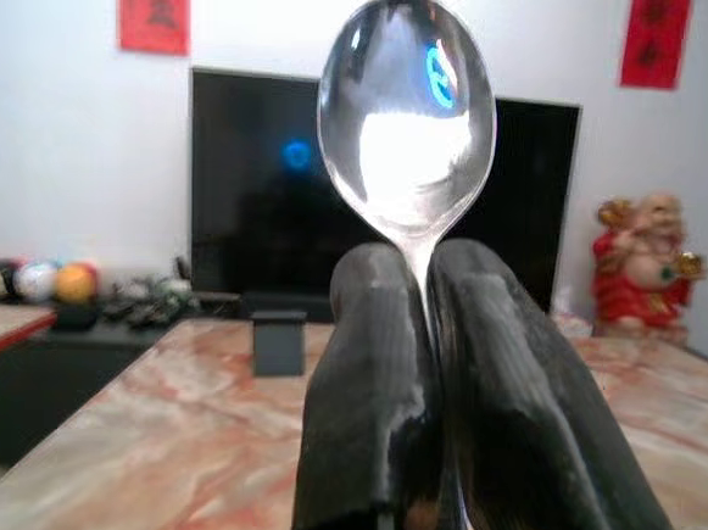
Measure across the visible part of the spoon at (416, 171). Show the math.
True size ≈ 3.5 cm
Opposite edges: (328, 171), (488, 171)
Size in pixels = 488 - 328 = 160 px
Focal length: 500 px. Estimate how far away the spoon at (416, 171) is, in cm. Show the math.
Depth = focal length * true size / size in pixels = 500 * 3.5 / 160 = 10.9 cm
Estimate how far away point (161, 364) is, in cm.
66.0
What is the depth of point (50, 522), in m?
0.35
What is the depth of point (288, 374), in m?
0.65
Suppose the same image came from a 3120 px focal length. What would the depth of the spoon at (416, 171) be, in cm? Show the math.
Depth = focal length * true size / size in pixels = 3120 * 3.5 / 160 = 68.2 cm
